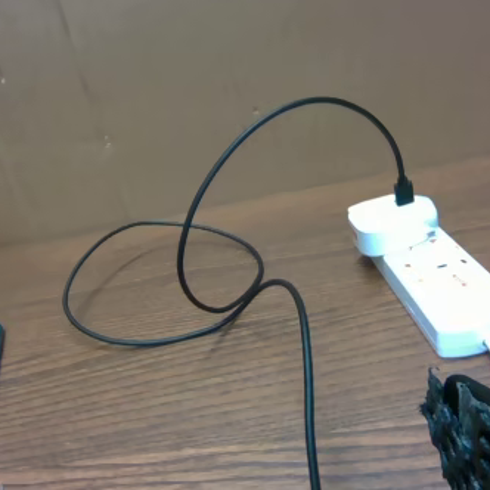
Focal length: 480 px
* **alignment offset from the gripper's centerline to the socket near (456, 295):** right 17.6 cm, down 11.6 cm
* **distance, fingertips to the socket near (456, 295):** 30.1 cm
